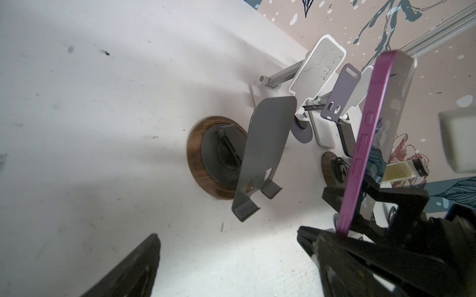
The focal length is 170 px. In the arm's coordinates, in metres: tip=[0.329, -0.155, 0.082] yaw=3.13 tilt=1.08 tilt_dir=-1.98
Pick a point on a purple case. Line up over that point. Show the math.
Purple case: at (366, 123)
Where the gripper would land: (188, 239)
Gap right in the image ≈ 0.046 m
Gap up in the image ≈ 0.058 m
Image right, in the arm's axes = (cos(yaw), sin(yaw)) = (cos(3.13), sin(3.13)) = (-1.000, 0.012)
Image up, in the arm's axes = (-sin(yaw), cos(yaw)) = (-0.012, -1.000)
Move = gap right × image right + gap up × image up = 0.046 × (-1.000, 0.012) + 0.058 × (-0.012, -1.000) = (-0.047, -0.057) m
Target = tip + move = (0.329, -0.155) + (-0.047, -0.057) = (0.282, -0.212) m
Distance to move = √((-0.047)² + (-0.057)²) = 0.074 m
Lined up to begin with (within 0.02 m)? 0.074 ≥ 0.02, so no
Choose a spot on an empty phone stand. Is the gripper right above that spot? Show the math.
Empty phone stand: at (265, 154)
Where the gripper would land: (188, 239)
Gap right in the image ≈ 0.040 m
Gap up in the image ≈ 0.064 m
Image right, in the arm's axes = (cos(yaw), sin(yaw)) = (cos(3.13), sin(3.13)) = (-1.000, 0.012)
Image up, in the arm's axes = (-sin(yaw), cos(yaw)) = (-0.012, -1.000)
Move = gap right × image right + gap up × image up = 0.040 × (-1.000, 0.012) + 0.064 × (-0.012, -1.000) = (-0.041, -0.064) m
Target = tip + move = (0.329, -0.155) + (-0.041, -0.064) = (0.288, -0.219) m
Distance to move = √((-0.041)² + (-0.064)²) = 0.076 m
Lined up (within 0.02 m)? 0.076 ≥ 0.02, so no
